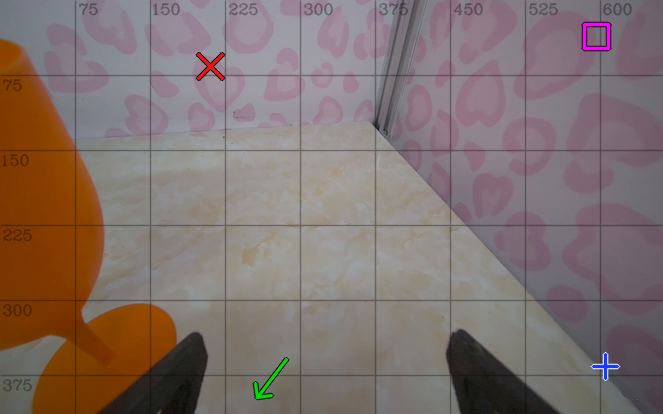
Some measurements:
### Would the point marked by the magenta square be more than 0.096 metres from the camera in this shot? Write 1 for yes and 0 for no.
1

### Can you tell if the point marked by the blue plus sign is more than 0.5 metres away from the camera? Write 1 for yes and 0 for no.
0

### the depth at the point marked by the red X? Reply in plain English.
0.363 metres or so.

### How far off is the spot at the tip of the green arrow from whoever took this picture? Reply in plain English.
It's about 0.155 metres away.

